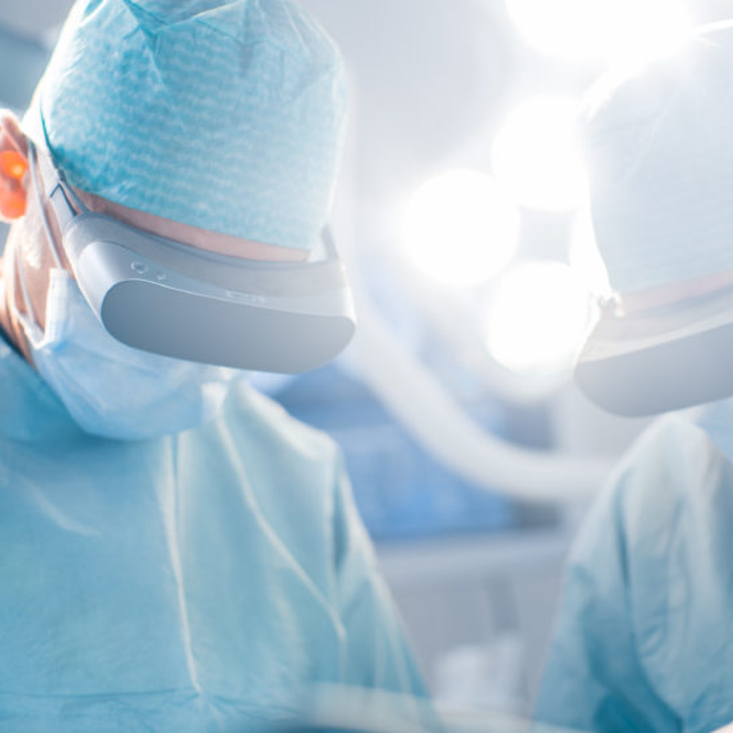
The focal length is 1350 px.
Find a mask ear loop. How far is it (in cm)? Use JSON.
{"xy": [45, 231], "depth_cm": 81.4}
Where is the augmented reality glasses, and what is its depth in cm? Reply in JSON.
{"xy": [199, 290], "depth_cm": 76.6}
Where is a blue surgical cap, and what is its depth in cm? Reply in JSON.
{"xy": [196, 101], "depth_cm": 81.0}
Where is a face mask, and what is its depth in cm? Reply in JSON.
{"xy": [113, 370], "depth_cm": 83.7}
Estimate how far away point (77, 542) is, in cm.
84.7
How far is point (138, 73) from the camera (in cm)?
80.8
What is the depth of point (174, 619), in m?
0.859
